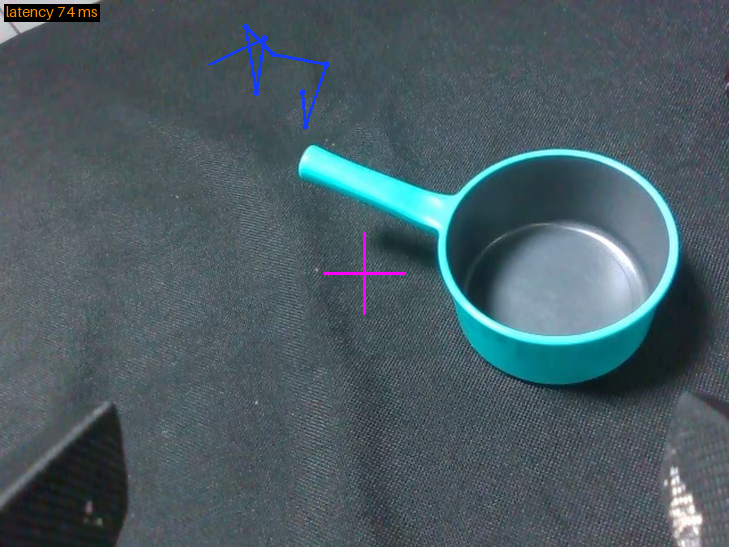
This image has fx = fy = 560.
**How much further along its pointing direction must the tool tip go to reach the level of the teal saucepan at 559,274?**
21.3 cm

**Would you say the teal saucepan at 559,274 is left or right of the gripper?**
right

